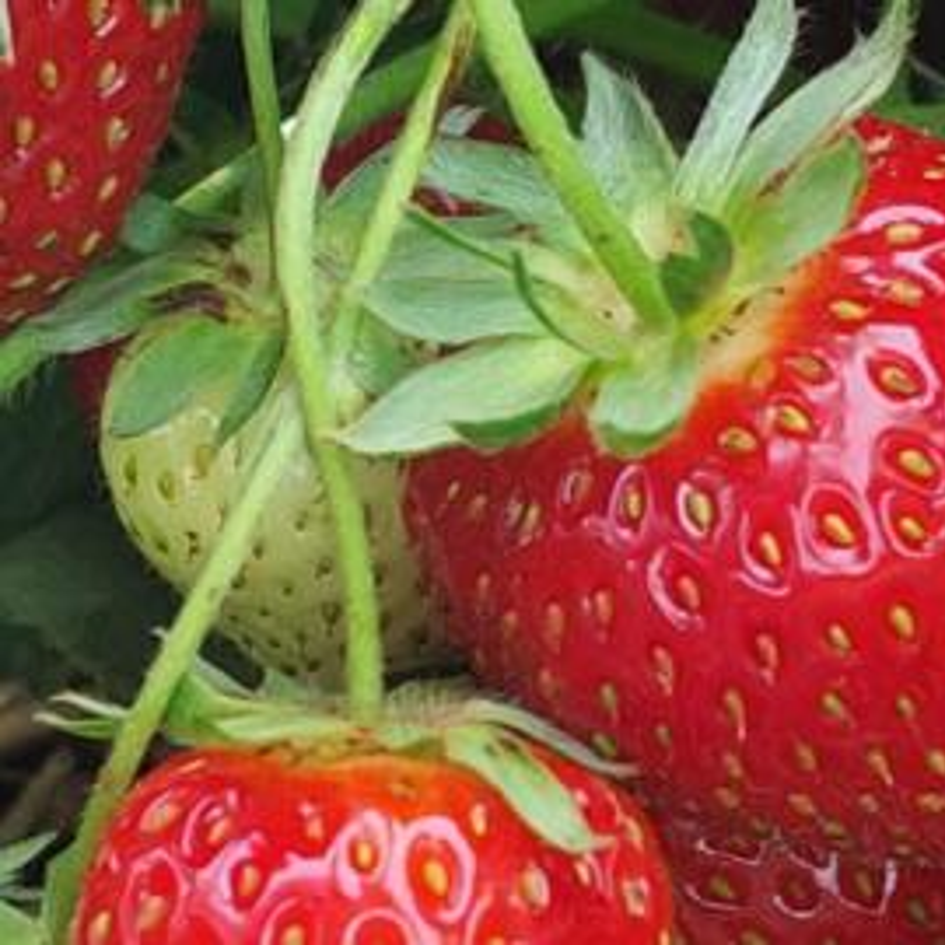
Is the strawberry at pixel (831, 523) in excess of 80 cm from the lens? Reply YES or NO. NO
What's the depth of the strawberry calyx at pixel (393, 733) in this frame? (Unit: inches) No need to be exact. Close to 13 in.
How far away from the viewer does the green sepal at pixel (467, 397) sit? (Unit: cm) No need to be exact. It's roughly 33 cm from the lens.
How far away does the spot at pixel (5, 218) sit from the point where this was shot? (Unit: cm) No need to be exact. Roughly 35 cm.
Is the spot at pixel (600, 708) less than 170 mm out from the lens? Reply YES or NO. NO
